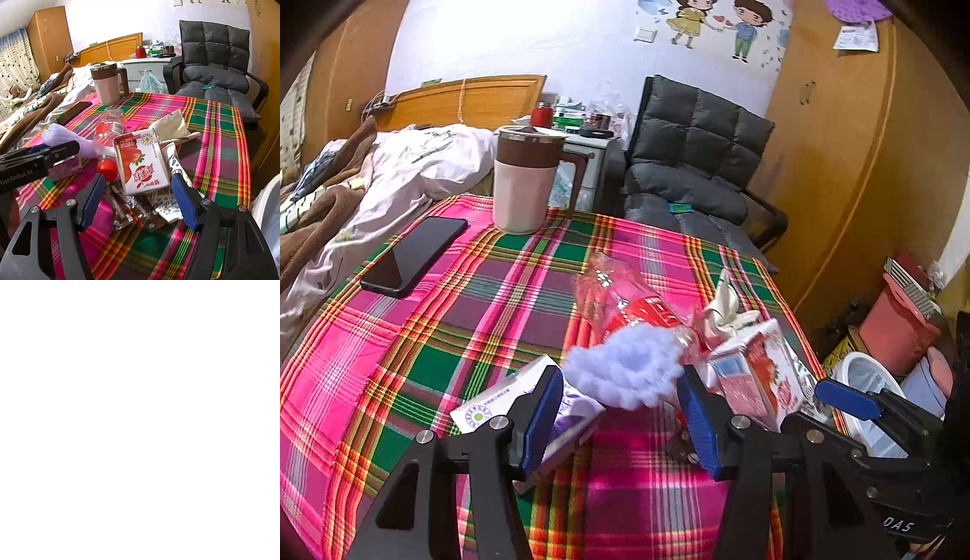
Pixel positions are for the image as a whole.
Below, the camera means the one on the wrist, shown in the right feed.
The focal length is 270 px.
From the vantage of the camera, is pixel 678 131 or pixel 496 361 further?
pixel 678 131

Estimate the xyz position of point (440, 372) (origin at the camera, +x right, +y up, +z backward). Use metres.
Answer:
(-0.133, -0.052, -0.155)

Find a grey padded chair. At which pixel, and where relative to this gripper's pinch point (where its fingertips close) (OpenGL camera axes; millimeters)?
(695, 155), offset (226, 493, -586)

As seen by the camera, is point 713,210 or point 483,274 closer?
point 483,274

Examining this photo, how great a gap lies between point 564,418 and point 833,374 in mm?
363

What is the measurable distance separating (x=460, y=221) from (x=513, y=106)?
1.048 m

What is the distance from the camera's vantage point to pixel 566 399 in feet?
0.440

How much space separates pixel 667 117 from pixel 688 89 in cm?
11.7

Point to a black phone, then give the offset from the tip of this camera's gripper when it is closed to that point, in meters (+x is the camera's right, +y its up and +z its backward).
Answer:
(414,254), offset (-0.239, 0.089, -0.101)

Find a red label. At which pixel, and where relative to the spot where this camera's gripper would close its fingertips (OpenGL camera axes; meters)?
[633, 306], offset (0.008, 0.031, -0.046)

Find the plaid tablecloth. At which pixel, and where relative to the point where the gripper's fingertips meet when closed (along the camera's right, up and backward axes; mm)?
[452,327], offset (-141, 13, -57)

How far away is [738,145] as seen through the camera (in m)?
0.666

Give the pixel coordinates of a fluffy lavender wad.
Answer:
[630, 371]

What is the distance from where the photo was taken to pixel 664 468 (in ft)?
0.480

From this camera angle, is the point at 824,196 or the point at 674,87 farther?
the point at 674,87

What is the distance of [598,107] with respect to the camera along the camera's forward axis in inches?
35.47

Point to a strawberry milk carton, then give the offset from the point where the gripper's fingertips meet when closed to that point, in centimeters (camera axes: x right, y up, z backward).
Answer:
[753, 378], offset (8.2, -1.3, -1.4)

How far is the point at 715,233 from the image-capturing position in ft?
2.067

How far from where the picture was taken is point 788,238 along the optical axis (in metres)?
0.662

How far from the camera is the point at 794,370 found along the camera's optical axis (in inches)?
6.46

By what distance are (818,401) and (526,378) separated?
213mm

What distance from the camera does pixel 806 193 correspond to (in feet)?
1.901

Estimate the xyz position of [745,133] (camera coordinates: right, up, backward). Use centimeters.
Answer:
(38.3, 52.4, -63.7)
